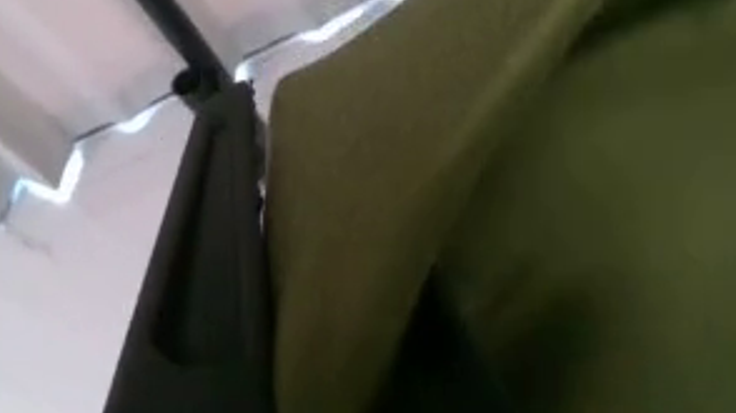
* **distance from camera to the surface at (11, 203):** 159.3cm
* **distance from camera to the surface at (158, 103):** 156.7cm
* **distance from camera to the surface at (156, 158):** 153.2cm
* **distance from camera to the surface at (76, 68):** 143.4cm
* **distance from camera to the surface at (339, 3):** 151.4cm
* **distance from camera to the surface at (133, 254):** 142.8cm
